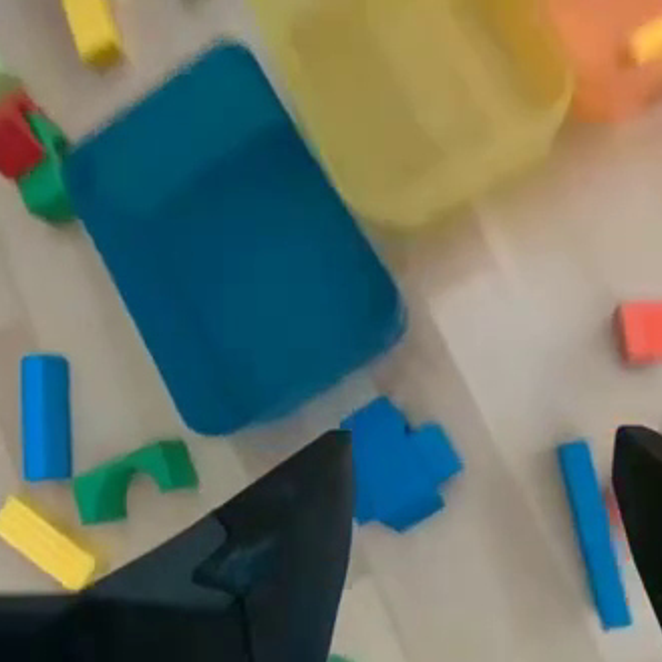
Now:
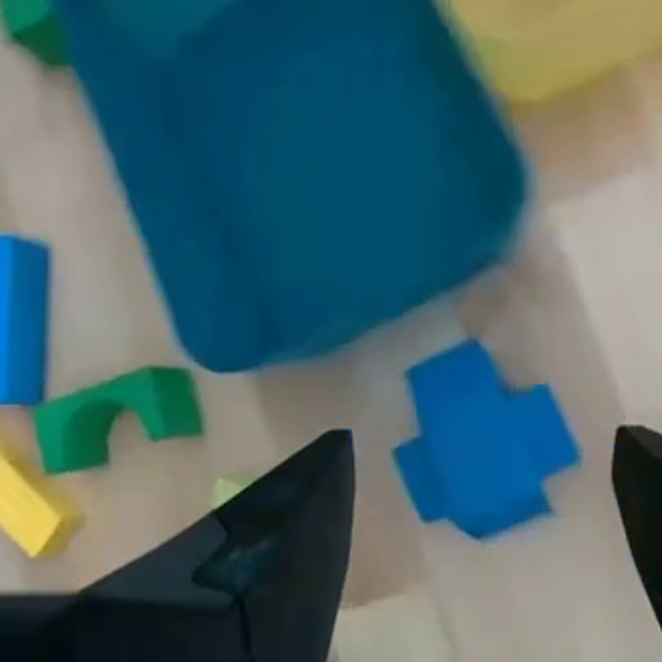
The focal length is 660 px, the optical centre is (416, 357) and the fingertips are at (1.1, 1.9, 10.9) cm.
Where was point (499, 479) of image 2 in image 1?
[409, 488]
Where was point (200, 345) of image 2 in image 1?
[194, 416]
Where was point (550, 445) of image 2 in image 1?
[441, 462]
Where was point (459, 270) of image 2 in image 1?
[366, 353]
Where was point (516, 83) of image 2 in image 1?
[396, 222]
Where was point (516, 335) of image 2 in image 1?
[412, 390]
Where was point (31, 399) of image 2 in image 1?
[63, 475]
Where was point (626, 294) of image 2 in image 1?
[484, 355]
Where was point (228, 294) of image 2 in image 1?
[209, 381]
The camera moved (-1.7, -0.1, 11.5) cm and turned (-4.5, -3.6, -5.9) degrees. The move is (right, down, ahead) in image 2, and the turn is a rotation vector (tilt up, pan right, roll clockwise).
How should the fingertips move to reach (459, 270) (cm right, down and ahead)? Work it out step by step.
In image 1: (366, 353)
Lens distortion: small
Without the rotation = (366, 353) rotated by (4.5, 3.6, 5.9) degrees = (411, 298)
Shift in x = 411 - 459 = -48 px
Pixels from centre = 411 - 416 = -5 px
Depth = (focal length × move right - pixels from centre × move ahead) / shift = (660 × (-1.7) - (-5) × 11.5) / (-48) = (-1122 - (-57.5)) / (-48) = -1064.5 / (-48) = 22.2 cm
Right of the camera = (x - centre x) × depth / focal length = (459 - 416) × 22.2 / 660 = 1.4 cm
Down from the camera = (y - centre y) × depth / focal length = (270 - 357) × 22.2 / 660 = -2.9 cm
From the fingertips = (right, down, depth) - fingertips = (1.4, -2.9, 22.2) - (1.1, 1.9, 10.9) = (0.3, -4.8, 11.3) cm
Is that point where the fingertips would close? no
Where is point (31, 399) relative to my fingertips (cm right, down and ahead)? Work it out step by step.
In image 1: (63, 475)
Lens distortion: small
Without the rotation = (63, 475) rotated by (4.5, 3.6, 5.9) degrees = (110, 386)
Shift in x = 110 - 31 = 79 px
Pixels from centre = 110 - 416 = -306 px
Depth = (focal length × move right - pixels from centre × move ahead) / shift = (660 × (-1.7) - (-306) × 11.5) / 79 = (-1122 - (-3519)) / 79 = 2397 / 79 = 30.3 cm
Right of the camera ≈ -17.8 cm
Down from the camera ≈ 2.0 cm
From the fingertips = (right, down, depth) - fingertips = (-17.8, 2.0, 30.3) - (1.1, 1.9, 10.9) = (-18.9, 0.1, 19.4) cm
Is that point where the fingertips would close? no
